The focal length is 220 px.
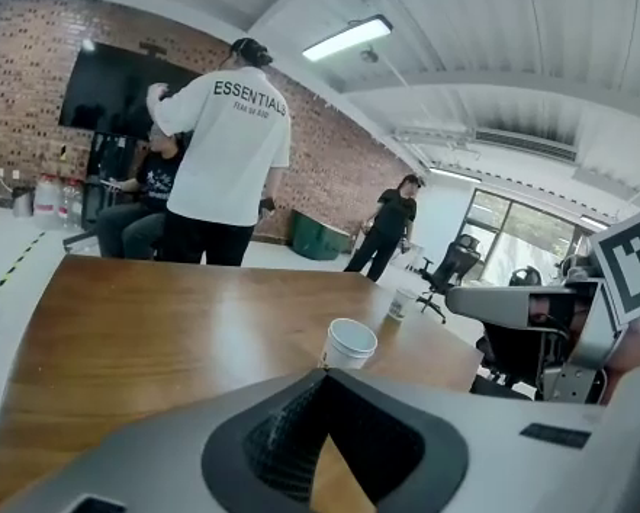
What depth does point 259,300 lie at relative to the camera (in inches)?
19.69

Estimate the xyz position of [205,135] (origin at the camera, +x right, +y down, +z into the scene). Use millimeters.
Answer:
(-456, -474, 748)

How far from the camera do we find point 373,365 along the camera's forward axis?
0.406 metres

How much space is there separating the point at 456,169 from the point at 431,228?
166.0cm

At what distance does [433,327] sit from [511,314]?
2.045 ft

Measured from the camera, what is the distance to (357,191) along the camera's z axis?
13.892ft

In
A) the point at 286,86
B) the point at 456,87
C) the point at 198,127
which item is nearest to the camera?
the point at 198,127

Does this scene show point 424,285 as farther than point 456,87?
Yes

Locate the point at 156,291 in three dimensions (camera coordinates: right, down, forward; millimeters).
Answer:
(-324, 70, 376)

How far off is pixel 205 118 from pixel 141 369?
0.873 metres

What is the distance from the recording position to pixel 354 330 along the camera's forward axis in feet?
1.112

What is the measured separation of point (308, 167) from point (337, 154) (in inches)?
25.14

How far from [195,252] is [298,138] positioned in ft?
8.987

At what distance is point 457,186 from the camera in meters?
4.873

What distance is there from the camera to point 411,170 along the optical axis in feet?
16.719

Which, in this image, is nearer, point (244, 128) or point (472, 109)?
point (244, 128)

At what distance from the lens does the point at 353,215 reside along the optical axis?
4.427m

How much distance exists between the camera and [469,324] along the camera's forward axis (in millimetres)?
3052

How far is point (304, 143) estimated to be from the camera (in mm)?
3147

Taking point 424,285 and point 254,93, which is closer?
point 254,93

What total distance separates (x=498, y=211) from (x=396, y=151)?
288.3 cm

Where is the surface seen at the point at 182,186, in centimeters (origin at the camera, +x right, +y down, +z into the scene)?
(-57.5, -28.8, 80.7)

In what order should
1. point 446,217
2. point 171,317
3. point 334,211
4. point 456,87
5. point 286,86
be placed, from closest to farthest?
point 171,317 < point 456,87 < point 286,86 < point 334,211 < point 446,217
